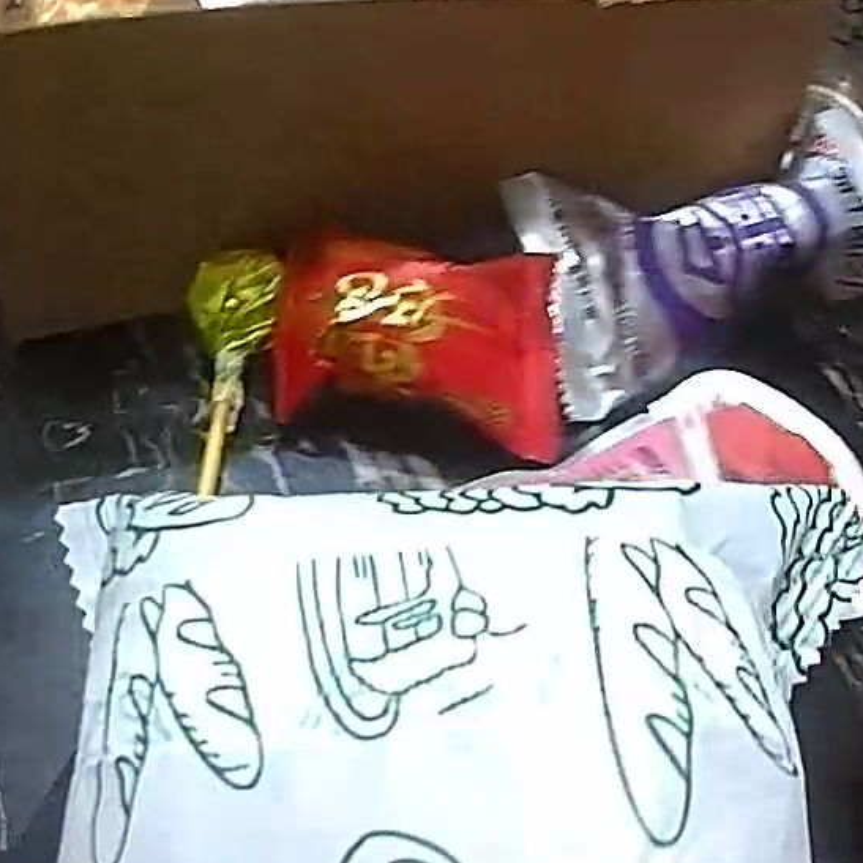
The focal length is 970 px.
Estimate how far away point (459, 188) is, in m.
0.236
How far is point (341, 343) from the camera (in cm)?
20.7
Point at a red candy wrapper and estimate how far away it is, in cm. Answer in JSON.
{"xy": [376, 321], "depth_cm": 20.5}
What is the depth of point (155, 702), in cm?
8.8
